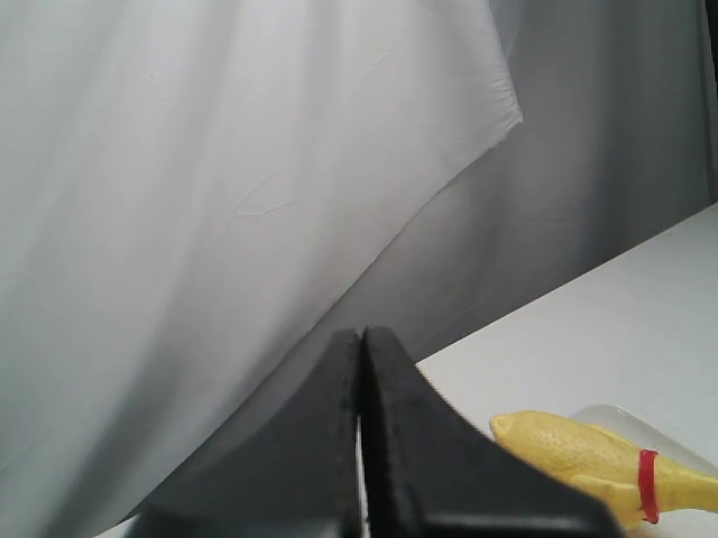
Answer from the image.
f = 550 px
Need depth of the plate at 628,423 from the camera. Answer in centimetres. 52.4
Need the closer of point 119,519 and the rubber chicken at 583,448 to the camera. rubber chicken at 583,448
I'm trying to figure out if point 337,46 or point 663,189 is closer to the camera. Which? point 337,46
Roughly how far is the rubber chicken at 583,448 from the plate at 628,423 in the actual scene in centimetres? 15.5
Is point 683,376 or point 379,196 the nearer one? point 683,376
which is nearer, point 508,290 or point 457,107 point 457,107
What is the direct line distance between point 457,107 and point 663,189 in centimetres? 48.1
